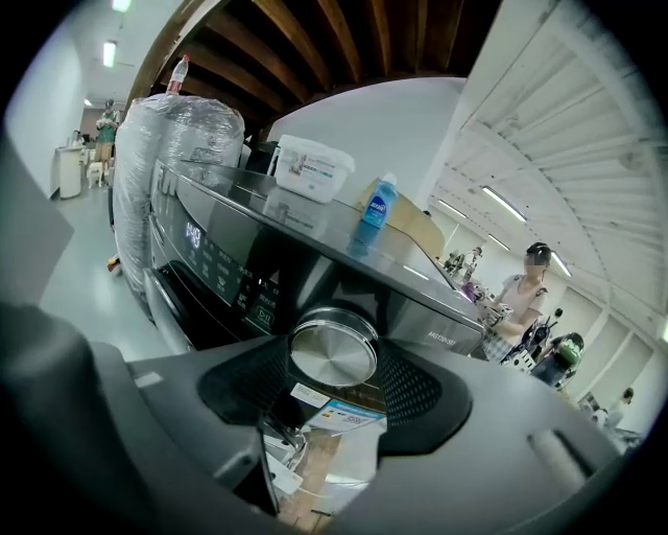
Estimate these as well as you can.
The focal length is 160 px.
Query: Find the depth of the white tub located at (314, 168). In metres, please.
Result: 0.279
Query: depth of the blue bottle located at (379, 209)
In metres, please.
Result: 0.310
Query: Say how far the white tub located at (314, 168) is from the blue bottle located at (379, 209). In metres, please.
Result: 0.153
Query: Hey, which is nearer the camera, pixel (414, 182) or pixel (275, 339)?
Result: pixel (275, 339)
